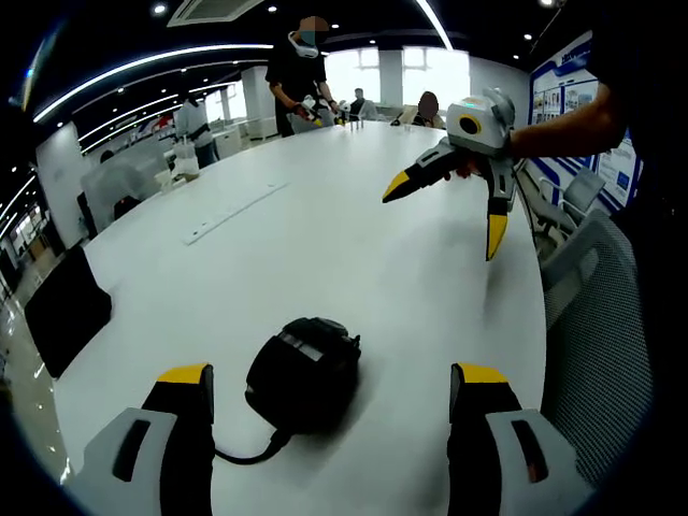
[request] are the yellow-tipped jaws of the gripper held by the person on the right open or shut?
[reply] They're open.
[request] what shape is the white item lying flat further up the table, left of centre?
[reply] long, thin strip
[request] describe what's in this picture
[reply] A fisheye view over a long white table in an office-like room, with a black object with a cord up front and people around the table, some holding grippers.
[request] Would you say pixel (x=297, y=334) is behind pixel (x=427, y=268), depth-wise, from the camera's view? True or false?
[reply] false
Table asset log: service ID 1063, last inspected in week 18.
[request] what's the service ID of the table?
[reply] 1063
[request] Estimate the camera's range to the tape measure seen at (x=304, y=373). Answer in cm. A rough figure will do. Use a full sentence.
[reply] The distance between the lens and the tape measure seen at (x=304, y=373) is 12 centimeters.
